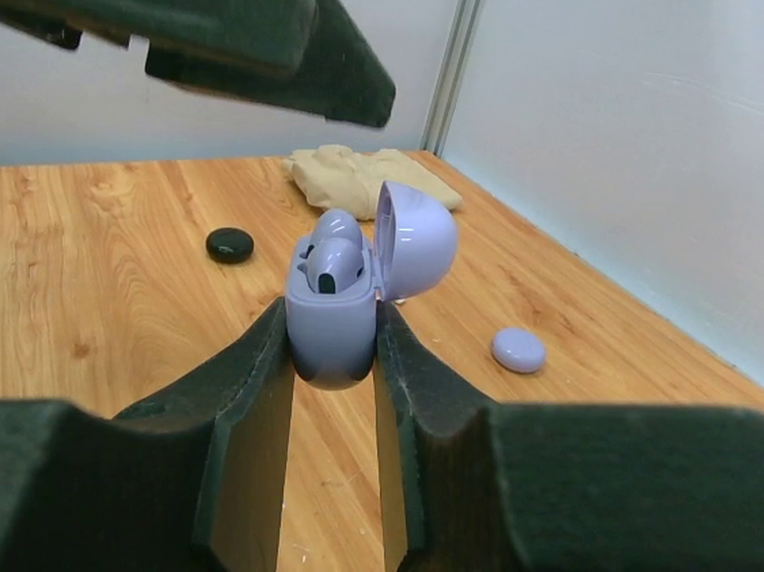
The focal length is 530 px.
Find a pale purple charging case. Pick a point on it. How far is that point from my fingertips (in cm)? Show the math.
Where the fingertips would meet: at (335, 312), depth ≈ 14.9 cm
Pale purple charging case: at (330, 327), depth ≈ 11.0 cm
Ahead = object depth - fingertip depth = 11.0 - 14.9 = -3.9 cm
Right of the fingertips ≈ 0.1 cm
Down from the fingertips ≈ -0.2 cm
Distance = sqrt(ahead^2 + right^2 + down^2) = sqrt((-3.9)^2 + 0.1^2 + (-0.2)^2) = 3.9 cm
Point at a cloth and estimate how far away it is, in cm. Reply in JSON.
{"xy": [337, 178], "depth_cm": 65.0}
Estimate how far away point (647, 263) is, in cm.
65.3
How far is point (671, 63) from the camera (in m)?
0.599
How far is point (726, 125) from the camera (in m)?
0.558
